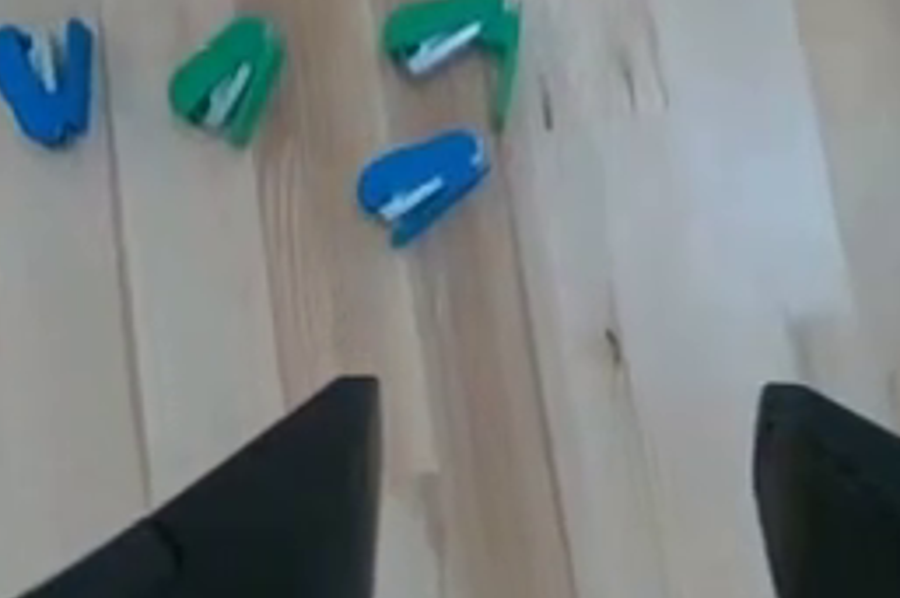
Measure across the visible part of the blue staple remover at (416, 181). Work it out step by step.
Physical size ≈ 3.9 cm
Opposite edges: (374, 216), (474, 134)
Size in the image = sqrt((474 - 374)^2 + (216 - 134)^2) = 129 px
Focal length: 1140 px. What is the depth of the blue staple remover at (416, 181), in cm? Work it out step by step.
Depth = focal length * physical size / size in the image = 1140 * 3.9 / 129 = 34.5 cm
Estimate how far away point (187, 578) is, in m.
0.07
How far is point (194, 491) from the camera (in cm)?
8.0
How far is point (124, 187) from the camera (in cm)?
36.0
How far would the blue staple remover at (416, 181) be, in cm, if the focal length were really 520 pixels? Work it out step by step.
Depth = focal length * physical size / size in the image = 520 * 3.9 / 129 = 15.7 cm
